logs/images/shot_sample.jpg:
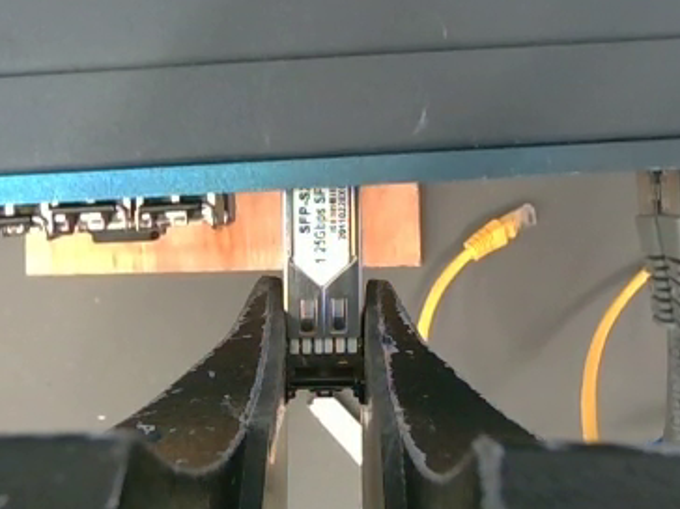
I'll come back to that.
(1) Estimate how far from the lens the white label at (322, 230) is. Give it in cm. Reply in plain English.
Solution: The depth is 12.4 cm.
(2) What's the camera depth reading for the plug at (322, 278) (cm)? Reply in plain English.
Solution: 12.4 cm, roughly.
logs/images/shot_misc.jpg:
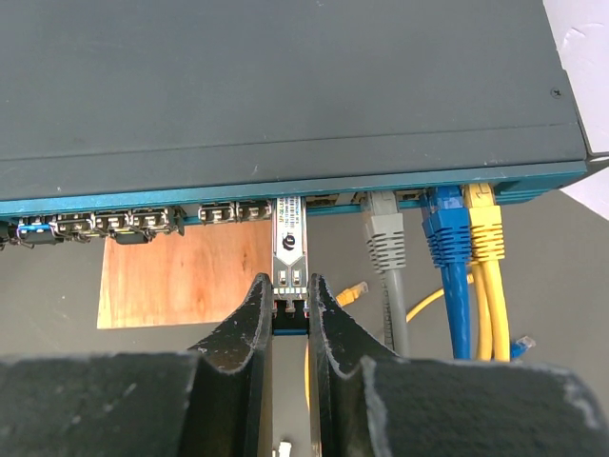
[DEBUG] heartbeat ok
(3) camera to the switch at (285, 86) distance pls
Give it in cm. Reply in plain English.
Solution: Maybe 14.9 cm.
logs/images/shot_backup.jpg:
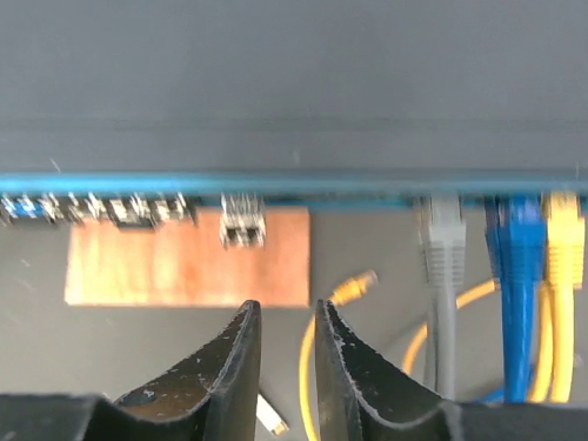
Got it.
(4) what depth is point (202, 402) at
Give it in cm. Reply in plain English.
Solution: I'd estimate 6.9 cm.
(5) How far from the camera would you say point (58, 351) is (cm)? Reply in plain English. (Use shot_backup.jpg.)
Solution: Depth: 41.8 cm.
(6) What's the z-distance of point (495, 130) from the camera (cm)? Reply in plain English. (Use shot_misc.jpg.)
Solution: Roughly 14.9 cm.
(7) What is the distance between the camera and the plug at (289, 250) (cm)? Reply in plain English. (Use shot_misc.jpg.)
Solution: That's 13.7 cm.
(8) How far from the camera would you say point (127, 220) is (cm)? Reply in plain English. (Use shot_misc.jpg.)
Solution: Approximately 14.3 cm.
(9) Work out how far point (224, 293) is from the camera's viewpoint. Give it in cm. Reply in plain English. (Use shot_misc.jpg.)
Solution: Roughly 41.2 cm.
